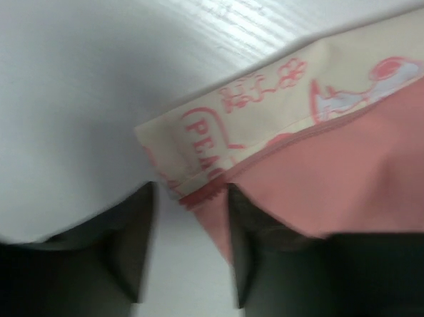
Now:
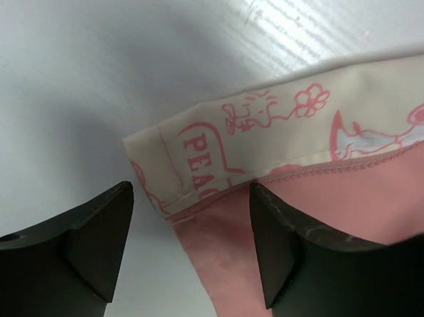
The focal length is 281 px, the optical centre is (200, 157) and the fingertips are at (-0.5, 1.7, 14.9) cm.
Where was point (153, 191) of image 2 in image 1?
[164, 171]
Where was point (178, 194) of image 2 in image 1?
[187, 175]
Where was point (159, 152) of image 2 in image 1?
[166, 136]
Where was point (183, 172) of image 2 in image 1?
[189, 154]
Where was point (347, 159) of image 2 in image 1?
[327, 120]
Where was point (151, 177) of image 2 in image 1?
[161, 159]
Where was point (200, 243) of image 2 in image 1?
[218, 222]
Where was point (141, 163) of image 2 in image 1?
[151, 147]
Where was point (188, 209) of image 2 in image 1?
[200, 190]
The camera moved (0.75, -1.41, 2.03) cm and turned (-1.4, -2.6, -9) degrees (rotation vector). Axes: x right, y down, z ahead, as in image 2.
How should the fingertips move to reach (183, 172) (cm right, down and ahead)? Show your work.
Match in image 1: (189, 154)
Lens distortion: small
With the camera's turn undone = (189, 154) rotated by (1.4, 2.6, 9) degrees = (203, 146)
Disparity in y = 146 - 172 = -26 px
Pixels from centre = 146 - 157 = -11 px
Depth = (focal length × move down - pixels from centre × move ahead) / disparity = (281 × (-1.41) - (-11) × 2.03) / (-26) = (-396.21 - (-22.33)) / (-26) = -373.88 / (-26) = 14.4 cm
Right of the camera = (x - centre x) × depth / focal length = (183 - 200) × 14.4 / 281 = -0.9 cm
Down from the camera = (y - centre y) × depth / focal length = (172 - 157) × 14.4 / 281 = 0.8 cm
Offset = (right, down, depth) - fingertips = (-0.9, 0.8, 14.4) - (-0.5, 1.7, 14.9) = (-0.4, -0.9, -0.5) cm
Between the fingers? maybe
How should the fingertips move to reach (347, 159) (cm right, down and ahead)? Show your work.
Match in image 1: (327, 120)
Lens distortion: small
With the camera's turn undone = (327, 120) rotated by (1.4, 2.6, 9) degrees = (348, 134)
Disparity in y = 134 - 159 = -25 px
Pixels from centre = 134 - 157 = -23 px
Depth = (focal length × move down - pixels from centre × move ahead) / disparity = (281 × (-1.41) - (-23) × 2.03) / (-25) = (-396.21 - (-46.69)) / (-25) = -349.52 / (-25) = 14.0 cm
Right of the camera = (x - centre x) × depth / focal length = (347 - 200) × 14.0 / 281 = 7.3 cm
Down from the camera = (y - centre y) × depth / focal length = (159 - 157) × 14.0 / 281 = 0.1 cm
Offset = (right, down, depth) - fingertips = (7.3, 0.1, 14.0) - (-0.5, 1.7, 14.9) = (7.8, -1.6, -0.9) cm
Between the fingers? no
